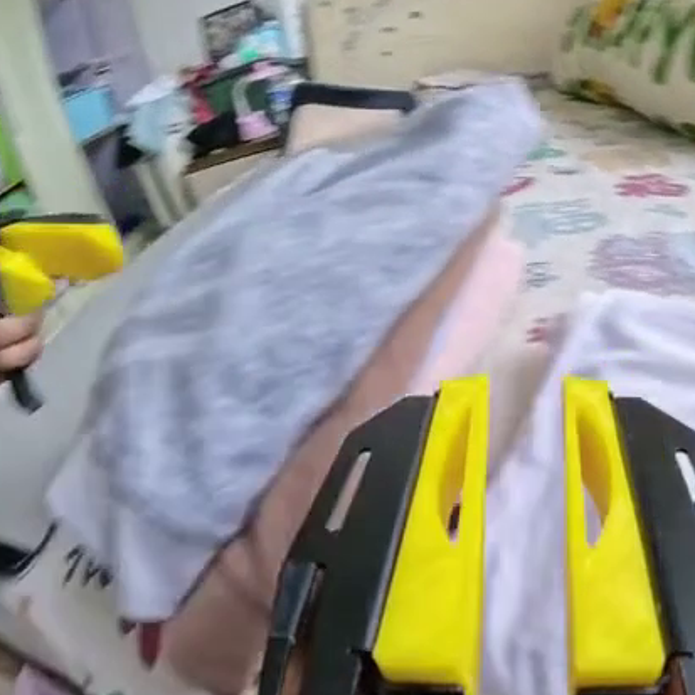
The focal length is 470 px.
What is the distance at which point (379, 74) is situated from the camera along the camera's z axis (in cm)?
225.9

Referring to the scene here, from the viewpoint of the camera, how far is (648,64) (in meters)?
0.912

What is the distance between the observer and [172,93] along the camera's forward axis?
2372 millimetres

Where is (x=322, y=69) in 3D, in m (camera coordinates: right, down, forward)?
(-0.227, -1.433, 2.354)

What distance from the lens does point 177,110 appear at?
2.398 m

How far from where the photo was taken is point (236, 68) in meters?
2.210

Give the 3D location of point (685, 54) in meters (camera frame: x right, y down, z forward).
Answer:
(0.666, -0.686, 0.756)

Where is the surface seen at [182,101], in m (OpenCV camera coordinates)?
(-0.955, -1.270, 2.407)

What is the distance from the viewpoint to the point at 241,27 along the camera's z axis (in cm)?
242.4

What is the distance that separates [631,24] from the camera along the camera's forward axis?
970 mm

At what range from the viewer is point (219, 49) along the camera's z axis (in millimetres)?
2548

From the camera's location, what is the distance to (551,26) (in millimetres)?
1836
